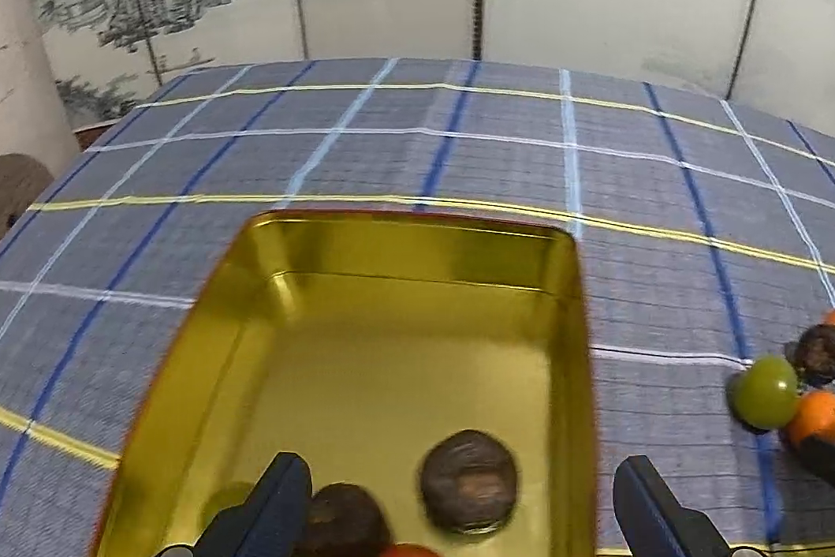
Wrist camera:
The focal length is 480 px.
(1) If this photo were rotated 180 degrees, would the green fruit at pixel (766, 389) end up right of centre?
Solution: no
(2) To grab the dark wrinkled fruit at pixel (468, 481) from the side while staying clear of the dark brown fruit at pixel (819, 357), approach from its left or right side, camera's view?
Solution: left
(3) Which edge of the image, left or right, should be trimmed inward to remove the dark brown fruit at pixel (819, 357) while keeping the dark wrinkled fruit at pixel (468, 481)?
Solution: right
